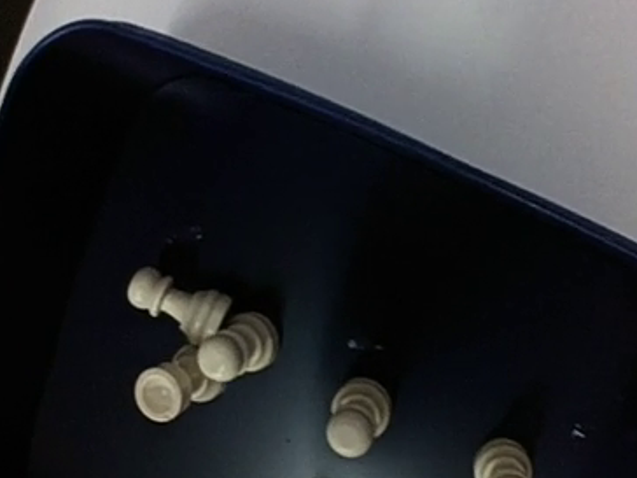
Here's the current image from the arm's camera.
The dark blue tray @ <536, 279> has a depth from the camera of 149 mm.
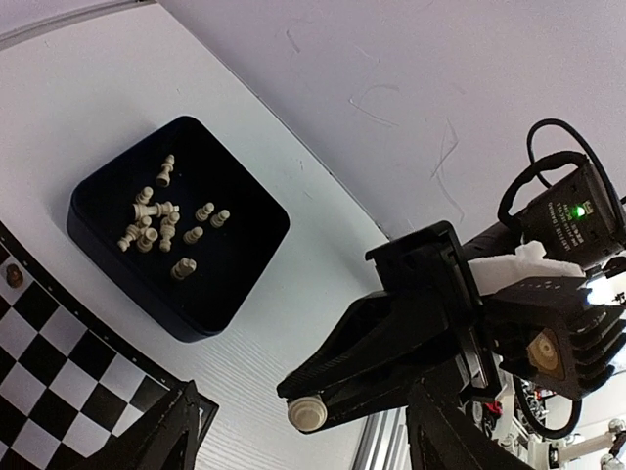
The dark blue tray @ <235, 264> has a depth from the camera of 384 mm.
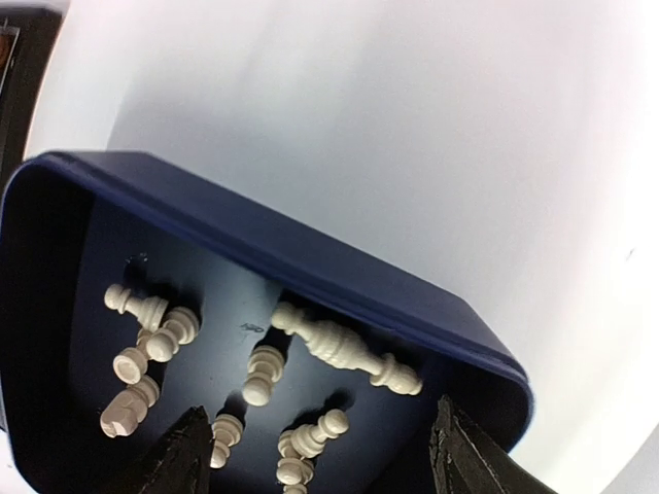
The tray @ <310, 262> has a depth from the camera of 93 mm.
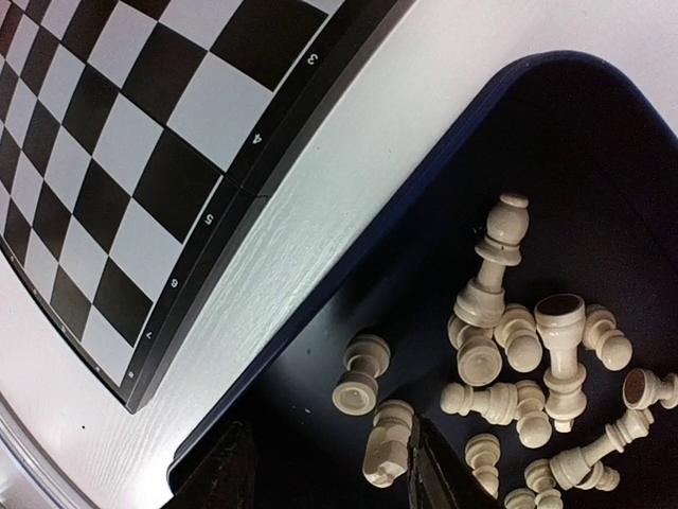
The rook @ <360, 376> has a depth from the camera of 109 mm.
